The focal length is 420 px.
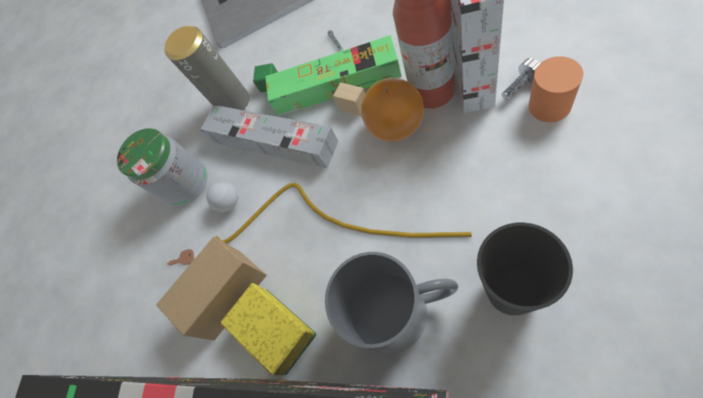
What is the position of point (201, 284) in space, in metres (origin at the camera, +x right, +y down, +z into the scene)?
(-0.165, 0.094, 0.461)

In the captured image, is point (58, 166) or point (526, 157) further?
point (58, 166)

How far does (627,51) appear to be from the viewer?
508 millimetres

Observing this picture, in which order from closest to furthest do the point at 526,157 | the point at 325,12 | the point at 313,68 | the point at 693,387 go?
the point at 693,387 < the point at 526,157 < the point at 313,68 < the point at 325,12

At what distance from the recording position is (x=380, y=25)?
626 millimetres

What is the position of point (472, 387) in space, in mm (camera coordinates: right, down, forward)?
(118, 184, 412)

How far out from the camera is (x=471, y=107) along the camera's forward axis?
0.522 metres

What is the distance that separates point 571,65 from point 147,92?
62.7 cm

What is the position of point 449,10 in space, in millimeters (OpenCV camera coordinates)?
(99, -191, 426)

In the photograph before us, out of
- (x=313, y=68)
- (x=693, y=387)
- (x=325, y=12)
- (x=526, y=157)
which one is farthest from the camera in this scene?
(x=325, y=12)

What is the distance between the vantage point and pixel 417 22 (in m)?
0.420

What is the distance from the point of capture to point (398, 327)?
448 mm

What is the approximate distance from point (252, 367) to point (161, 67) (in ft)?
1.712

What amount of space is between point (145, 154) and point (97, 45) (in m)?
0.424

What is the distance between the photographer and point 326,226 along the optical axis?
0.520 metres

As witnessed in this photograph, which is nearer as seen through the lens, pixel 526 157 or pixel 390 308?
pixel 390 308

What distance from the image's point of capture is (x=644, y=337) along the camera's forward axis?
392mm

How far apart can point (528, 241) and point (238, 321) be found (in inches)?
12.13

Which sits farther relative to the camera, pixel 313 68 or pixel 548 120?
pixel 313 68

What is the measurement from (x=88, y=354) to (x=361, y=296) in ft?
1.187

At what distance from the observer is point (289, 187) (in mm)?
551

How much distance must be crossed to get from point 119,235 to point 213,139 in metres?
0.188

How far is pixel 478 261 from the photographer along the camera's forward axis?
1.151 feet
